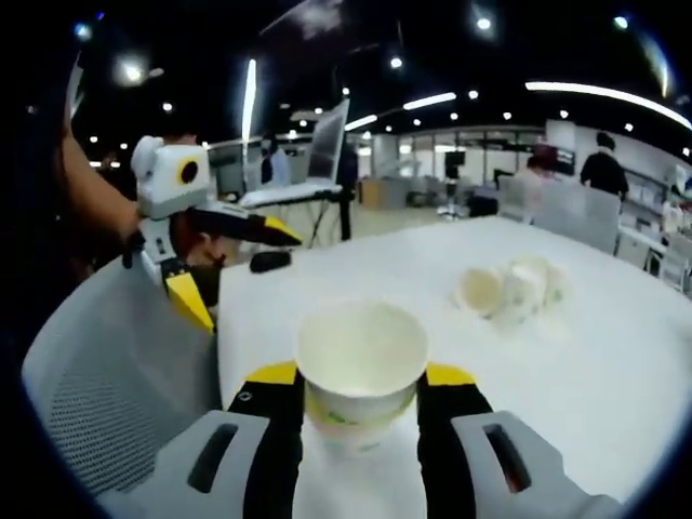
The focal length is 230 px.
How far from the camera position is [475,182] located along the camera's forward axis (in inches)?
194.05

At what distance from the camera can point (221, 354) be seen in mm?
234

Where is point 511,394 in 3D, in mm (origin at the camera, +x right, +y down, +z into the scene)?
(159, 135, 165)

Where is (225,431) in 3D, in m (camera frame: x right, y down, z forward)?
(-0.040, 0.052, 0.046)

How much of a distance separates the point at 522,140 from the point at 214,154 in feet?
25.935

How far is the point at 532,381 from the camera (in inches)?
6.72

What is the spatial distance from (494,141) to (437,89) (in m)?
2.040

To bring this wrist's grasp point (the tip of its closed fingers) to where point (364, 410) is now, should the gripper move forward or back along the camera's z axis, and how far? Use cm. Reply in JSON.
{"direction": "back", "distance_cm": 5.0}

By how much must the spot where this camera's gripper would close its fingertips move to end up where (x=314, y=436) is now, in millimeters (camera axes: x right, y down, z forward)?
(-47, 91, 22)

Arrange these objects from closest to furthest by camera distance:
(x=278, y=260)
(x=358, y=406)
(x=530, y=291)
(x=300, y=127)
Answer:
(x=358, y=406), (x=530, y=291), (x=278, y=260), (x=300, y=127)

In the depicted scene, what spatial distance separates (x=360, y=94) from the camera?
3874 millimetres

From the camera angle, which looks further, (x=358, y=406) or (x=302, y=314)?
(x=302, y=314)

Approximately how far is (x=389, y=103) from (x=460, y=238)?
509.7 cm

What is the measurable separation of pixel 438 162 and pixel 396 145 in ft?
3.969

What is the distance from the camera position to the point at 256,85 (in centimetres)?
291.7

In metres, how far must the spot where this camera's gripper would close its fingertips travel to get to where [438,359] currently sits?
0.141

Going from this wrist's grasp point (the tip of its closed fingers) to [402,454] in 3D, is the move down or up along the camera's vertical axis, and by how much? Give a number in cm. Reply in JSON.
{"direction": "down", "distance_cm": 9.7}

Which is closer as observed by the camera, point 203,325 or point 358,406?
point 358,406

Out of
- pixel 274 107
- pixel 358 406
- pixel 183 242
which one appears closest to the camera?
pixel 358 406

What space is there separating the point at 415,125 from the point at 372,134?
118.6cm

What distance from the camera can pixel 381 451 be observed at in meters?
0.136

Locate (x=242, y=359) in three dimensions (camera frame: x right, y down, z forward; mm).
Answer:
(-136, 115, 231)

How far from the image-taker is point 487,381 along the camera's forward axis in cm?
18.9

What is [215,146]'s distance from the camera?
482.1cm

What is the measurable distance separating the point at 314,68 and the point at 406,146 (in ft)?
11.020

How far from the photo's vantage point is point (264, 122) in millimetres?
4675

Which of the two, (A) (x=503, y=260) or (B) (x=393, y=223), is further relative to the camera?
(B) (x=393, y=223)
